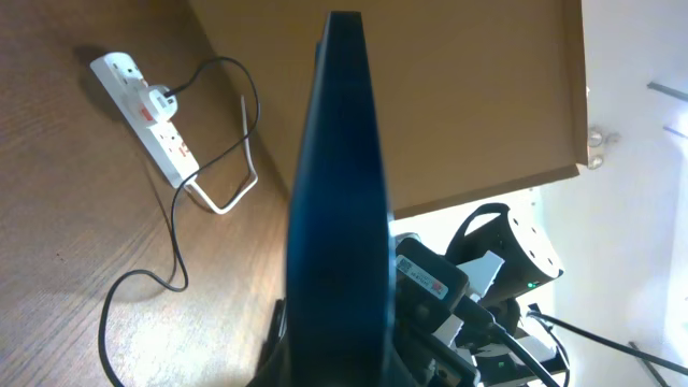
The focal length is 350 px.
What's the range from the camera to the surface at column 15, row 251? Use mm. roughly 318mm
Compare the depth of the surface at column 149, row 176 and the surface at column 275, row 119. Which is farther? the surface at column 275, row 119
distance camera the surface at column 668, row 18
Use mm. roughly 2089mm
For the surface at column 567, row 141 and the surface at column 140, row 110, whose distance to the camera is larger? the surface at column 567, row 141
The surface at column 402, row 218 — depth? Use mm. roughly 1040mm
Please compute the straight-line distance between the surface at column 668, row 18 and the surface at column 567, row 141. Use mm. roughly 2052mm
